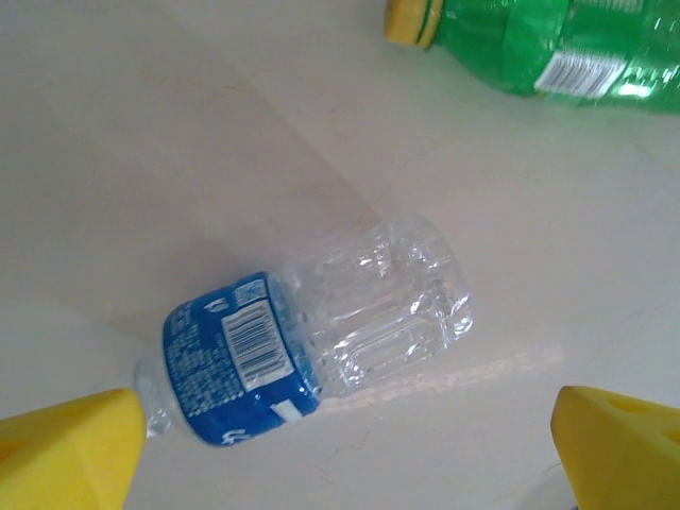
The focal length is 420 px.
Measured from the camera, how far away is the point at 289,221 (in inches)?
8.20

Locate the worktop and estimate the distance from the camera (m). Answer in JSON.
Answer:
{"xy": [158, 128], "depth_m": 0.199}

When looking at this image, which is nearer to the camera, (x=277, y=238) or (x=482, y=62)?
(x=482, y=62)

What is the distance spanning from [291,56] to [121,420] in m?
0.176

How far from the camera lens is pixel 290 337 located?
15.3cm

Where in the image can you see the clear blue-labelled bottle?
(319,356)

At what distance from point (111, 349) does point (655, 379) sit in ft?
0.964

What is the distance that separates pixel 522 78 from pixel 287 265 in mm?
134

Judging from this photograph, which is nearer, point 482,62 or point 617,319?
point 482,62

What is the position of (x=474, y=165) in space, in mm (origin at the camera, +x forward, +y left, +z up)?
(215, -69, 46)

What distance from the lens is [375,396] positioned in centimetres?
21.9

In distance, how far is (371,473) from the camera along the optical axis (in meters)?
0.223

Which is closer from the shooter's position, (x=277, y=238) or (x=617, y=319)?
(x=277, y=238)

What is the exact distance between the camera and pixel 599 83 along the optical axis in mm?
169

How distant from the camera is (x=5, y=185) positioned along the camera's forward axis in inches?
7.68

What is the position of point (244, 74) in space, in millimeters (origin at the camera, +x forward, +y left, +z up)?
(201, 46, 87)

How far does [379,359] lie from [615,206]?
5.97 inches

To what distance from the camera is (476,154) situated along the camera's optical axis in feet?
0.703

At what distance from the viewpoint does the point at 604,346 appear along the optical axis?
0.230m
